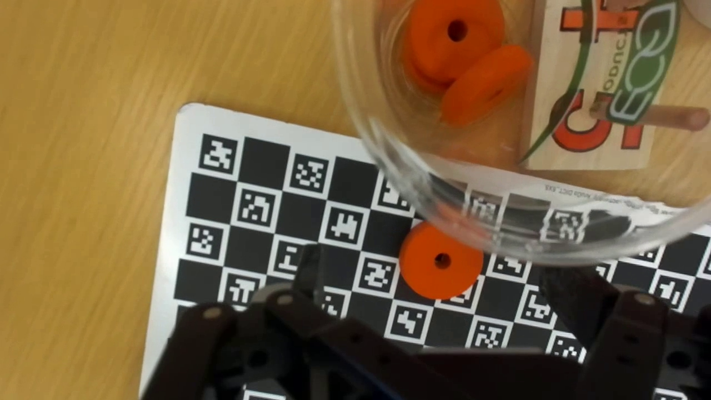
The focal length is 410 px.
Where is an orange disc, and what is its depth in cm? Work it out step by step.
Position in the image: (440, 263)
Edge pixels: (401, 247), (472, 284)
Span in the image = √((472 - 401)² + (284 - 247)²) = 80 px
Physical span ≈ 3.6 cm
Depth = focal length · physical span / span in the image = 410 · 3.6 / 80 = 18.4 cm
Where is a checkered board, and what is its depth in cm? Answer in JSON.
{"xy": [280, 186], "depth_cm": 17.9}
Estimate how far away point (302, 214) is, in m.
0.18
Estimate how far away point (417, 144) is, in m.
0.18
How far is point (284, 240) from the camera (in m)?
0.18
